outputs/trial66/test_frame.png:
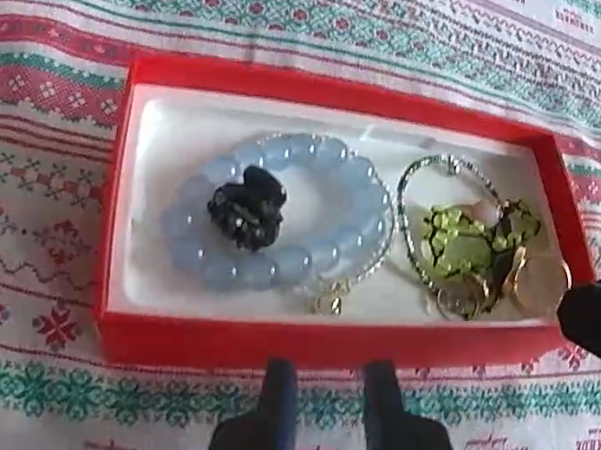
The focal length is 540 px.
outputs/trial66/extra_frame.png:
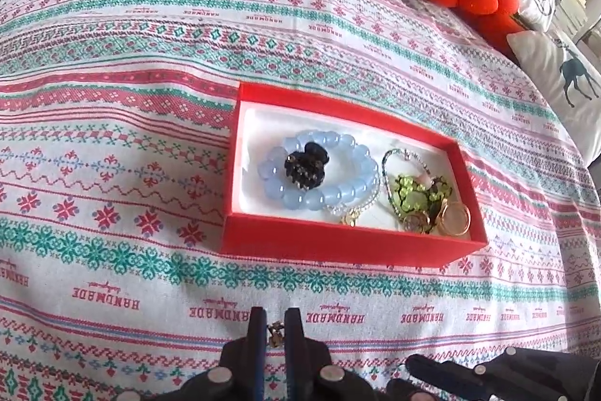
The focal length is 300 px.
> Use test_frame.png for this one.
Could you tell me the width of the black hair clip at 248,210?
2.3 centimetres
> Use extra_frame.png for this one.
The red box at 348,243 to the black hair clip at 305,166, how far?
4.8 centimetres
